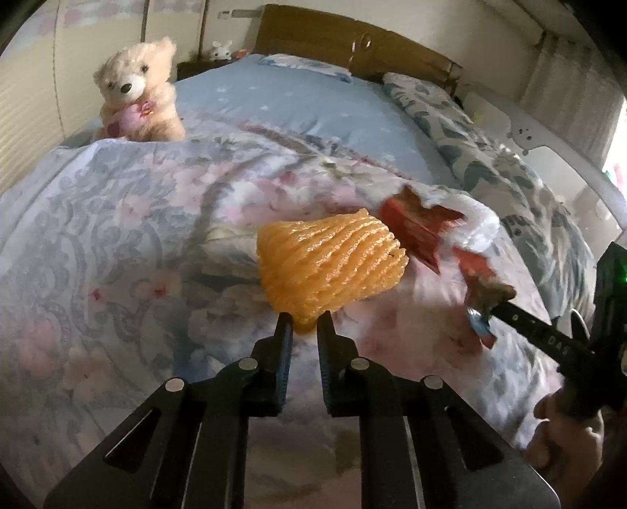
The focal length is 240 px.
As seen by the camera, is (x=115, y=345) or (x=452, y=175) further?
(x=452, y=175)

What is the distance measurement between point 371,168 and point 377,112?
78.3 centimetres

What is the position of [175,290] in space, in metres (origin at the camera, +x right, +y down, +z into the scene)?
(-0.086, 0.022, 0.147)

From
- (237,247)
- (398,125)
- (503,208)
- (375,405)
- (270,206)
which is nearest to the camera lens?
(375,405)

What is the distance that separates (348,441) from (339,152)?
47.9 cm

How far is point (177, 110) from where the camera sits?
1.467 ft

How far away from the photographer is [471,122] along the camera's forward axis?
1070mm

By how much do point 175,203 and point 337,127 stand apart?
56.4cm

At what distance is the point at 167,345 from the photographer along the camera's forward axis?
4.85 inches

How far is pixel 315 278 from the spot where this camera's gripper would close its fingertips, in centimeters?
3.1

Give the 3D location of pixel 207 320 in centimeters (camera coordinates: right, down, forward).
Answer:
(-5.9, 3.9, 14.0)

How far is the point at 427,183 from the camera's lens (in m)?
0.522

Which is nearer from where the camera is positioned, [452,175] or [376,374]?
[376,374]

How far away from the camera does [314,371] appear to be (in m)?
0.132

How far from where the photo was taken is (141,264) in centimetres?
15.2

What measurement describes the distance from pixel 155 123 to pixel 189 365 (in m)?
0.363

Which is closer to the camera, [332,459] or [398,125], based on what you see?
[332,459]

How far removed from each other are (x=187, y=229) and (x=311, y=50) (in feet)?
6.820

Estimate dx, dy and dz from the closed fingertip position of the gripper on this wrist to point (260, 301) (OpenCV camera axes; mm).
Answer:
(-27, -6, 26)

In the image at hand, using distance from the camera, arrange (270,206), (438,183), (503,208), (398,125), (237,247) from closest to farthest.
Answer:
(237,247) < (270,206) < (503,208) < (438,183) < (398,125)

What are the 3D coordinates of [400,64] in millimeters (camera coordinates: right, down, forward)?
(817, -1598, 1406)

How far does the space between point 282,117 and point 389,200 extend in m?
0.532

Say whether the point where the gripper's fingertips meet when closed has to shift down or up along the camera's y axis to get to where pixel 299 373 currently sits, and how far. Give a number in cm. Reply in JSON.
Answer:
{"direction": "down", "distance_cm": 3.3}

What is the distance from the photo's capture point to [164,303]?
13.9 centimetres

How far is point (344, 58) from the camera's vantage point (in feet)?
4.755

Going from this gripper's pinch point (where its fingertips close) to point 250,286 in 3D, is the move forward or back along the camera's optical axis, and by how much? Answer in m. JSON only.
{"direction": "forward", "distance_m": 0.031}

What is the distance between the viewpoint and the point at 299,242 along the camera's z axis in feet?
0.399
